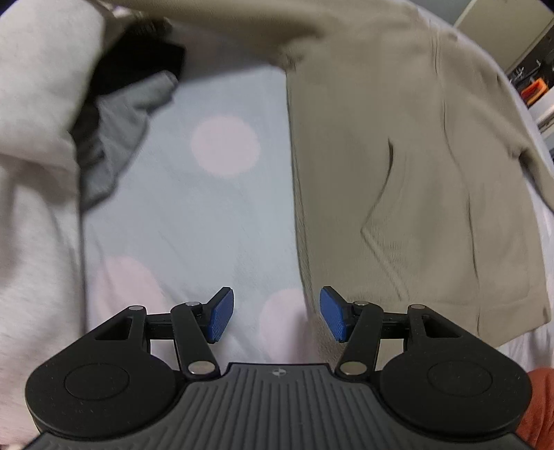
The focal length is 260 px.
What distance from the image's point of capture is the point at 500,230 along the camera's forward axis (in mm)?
294

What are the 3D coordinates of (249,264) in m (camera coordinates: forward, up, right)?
(0.218, -0.029, -0.027)

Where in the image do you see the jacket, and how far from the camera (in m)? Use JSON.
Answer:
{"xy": [416, 173], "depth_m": 0.268}

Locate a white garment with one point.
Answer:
(35, 138)

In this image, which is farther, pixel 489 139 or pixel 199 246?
pixel 489 139

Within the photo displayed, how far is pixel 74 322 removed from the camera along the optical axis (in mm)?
149

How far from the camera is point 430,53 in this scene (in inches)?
12.69

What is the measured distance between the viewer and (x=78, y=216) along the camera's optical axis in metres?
0.180

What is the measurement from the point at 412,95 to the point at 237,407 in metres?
0.411

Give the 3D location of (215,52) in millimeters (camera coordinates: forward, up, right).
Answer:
(289, 246, -91)

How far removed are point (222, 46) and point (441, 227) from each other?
37.6 cm

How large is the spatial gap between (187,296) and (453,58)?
567 mm

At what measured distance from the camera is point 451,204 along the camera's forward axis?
27.3cm

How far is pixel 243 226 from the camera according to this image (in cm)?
22.6

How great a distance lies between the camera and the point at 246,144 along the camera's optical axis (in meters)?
0.251

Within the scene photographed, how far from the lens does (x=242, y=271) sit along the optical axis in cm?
21.5

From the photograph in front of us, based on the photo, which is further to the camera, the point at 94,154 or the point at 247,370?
the point at 94,154

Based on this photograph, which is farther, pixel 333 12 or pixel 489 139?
pixel 489 139

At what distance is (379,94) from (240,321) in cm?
31.7
